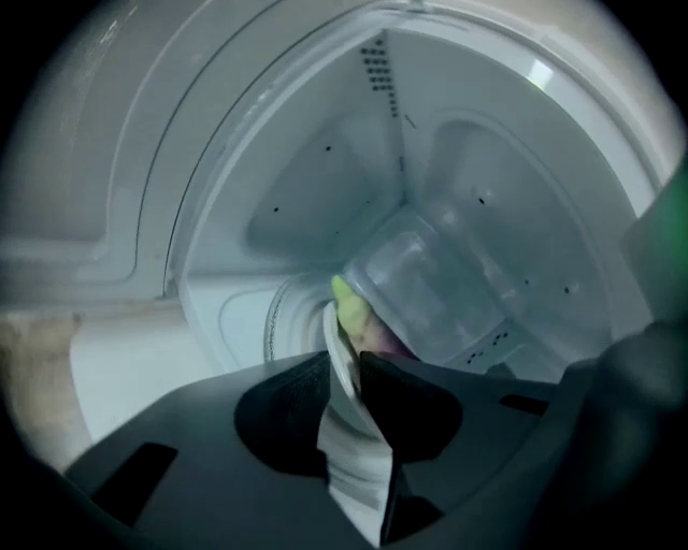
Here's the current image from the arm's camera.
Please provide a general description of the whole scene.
A gripper with dark fingertips holds a thin, whitish item in front of a pale, hollow compartment. The compartment has curved and angled panels with small dark holes. Beyond the held item, something yellow-green and purplish is visible.
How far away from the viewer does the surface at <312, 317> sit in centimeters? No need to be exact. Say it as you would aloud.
Sixteen centimetres
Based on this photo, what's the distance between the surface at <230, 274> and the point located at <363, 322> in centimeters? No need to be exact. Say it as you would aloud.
Eleven centimetres
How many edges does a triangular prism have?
A triangular prism has nine edges.
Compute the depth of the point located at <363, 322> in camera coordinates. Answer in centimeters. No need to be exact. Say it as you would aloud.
Eleven centimetres
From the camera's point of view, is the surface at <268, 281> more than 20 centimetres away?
Nope
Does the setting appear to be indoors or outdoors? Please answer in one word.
Indoors
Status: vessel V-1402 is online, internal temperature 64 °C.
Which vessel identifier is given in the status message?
The vessel identifier given is V-1402.
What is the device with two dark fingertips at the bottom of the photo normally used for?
It is normally used for grasping and holding objects.
